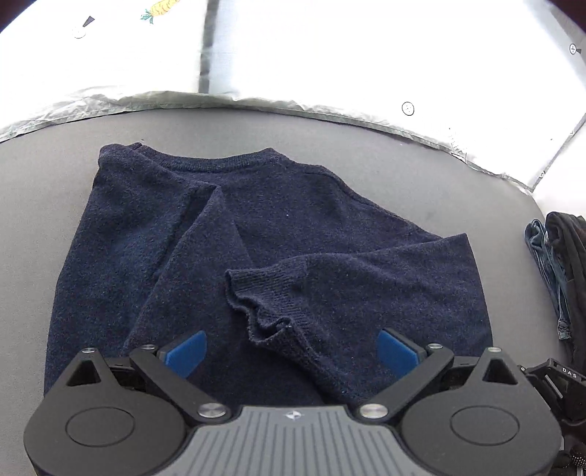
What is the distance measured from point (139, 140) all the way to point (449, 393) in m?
0.364

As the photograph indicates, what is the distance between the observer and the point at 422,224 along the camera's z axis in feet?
1.031

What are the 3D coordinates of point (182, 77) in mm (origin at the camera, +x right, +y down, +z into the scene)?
(-164, -282, 315)

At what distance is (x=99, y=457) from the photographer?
3.6 centimetres

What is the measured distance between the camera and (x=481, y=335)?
22.9 cm

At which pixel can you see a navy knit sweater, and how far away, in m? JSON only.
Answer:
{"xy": [256, 234], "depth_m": 0.232}

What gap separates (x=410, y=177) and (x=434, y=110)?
0.696ft

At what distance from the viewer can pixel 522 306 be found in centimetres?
30.3

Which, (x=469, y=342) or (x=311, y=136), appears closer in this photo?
(x=469, y=342)

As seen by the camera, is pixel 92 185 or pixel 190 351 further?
pixel 92 185

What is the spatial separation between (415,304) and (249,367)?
0.152 metres

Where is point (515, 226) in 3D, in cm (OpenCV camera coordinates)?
(44.6, -8.1, 41.1)

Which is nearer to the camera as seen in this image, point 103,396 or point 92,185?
point 103,396

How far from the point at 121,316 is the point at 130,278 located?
3.0cm

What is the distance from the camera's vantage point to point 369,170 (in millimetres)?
339

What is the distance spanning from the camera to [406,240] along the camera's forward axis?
0.274m

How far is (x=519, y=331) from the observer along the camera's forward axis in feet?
0.908

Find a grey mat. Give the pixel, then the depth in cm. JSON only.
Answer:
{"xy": [403, 165], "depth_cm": 37.3}

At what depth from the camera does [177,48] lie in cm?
27.3
